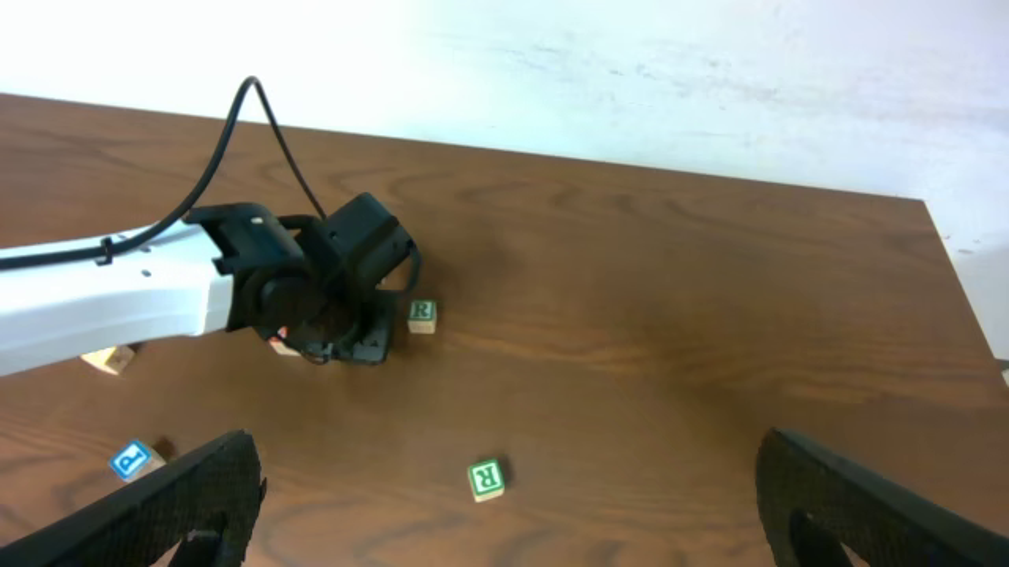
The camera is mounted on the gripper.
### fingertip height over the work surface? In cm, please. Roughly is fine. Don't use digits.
Forty-six centimetres

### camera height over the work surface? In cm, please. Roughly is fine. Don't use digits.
Fifty-five centimetres

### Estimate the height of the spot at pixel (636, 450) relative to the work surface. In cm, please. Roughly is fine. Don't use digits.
Zero centimetres

